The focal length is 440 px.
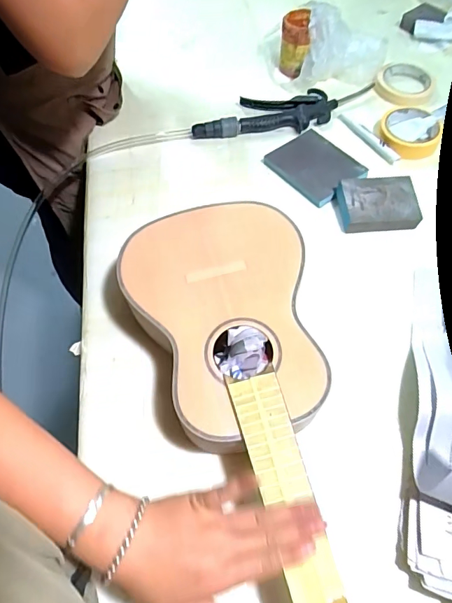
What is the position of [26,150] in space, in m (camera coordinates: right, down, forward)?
(-0.310, -0.234, 0.681)

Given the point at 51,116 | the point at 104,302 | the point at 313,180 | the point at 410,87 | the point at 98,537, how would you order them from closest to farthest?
the point at 98,537
the point at 104,302
the point at 313,180
the point at 51,116
the point at 410,87

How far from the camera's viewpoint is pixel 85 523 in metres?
0.31

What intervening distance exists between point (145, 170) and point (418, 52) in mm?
551

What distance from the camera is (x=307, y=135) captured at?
0.65m

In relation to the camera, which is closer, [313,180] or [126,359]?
[126,359]

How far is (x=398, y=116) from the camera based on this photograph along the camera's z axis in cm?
66.4

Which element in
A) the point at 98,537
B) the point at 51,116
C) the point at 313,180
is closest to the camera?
the point at 98,537

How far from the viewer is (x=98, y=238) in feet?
1.96

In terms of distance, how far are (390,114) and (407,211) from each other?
0.657 ft

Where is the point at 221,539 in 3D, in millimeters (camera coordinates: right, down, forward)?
(-3, 175, 322)

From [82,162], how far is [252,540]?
58.6cm

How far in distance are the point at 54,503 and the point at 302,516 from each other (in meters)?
0.18

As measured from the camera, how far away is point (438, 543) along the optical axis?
379 mm

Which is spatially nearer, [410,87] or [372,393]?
[372,393]

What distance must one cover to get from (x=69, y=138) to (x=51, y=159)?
0.144 ft

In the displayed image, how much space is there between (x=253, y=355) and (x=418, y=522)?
0.21 m

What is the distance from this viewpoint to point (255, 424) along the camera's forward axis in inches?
15.30

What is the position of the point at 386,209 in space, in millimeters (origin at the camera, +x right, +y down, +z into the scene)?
(208, -119, 567)

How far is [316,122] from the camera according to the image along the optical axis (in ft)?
2.23

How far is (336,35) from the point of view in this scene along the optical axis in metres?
0.72

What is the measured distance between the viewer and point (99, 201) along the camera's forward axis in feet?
2.03

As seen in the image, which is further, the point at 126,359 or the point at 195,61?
the point at 195,61
